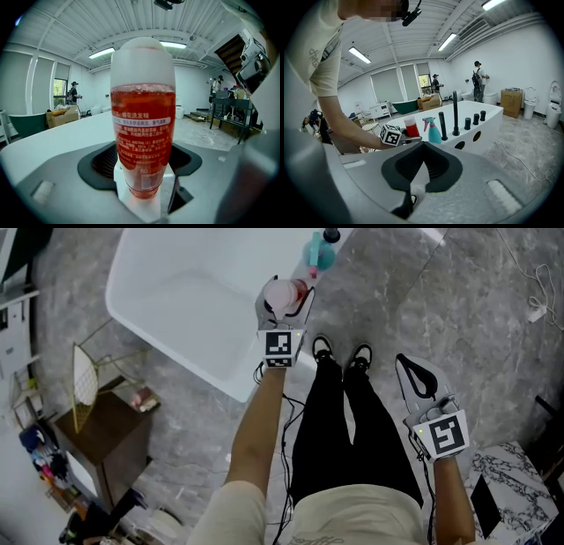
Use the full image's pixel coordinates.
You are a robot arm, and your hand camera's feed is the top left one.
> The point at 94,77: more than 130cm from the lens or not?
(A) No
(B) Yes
(B) Yes
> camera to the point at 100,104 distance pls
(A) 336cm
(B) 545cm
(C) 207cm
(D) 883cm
(A) 336cm
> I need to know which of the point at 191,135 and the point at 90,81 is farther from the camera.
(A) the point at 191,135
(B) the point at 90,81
(B) the point at 90,81
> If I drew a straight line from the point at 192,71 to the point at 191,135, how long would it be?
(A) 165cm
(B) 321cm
(B) 321cm
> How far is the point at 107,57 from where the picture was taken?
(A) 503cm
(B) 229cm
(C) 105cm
(B) 229cm
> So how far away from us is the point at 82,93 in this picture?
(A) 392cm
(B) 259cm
(B) 259cm
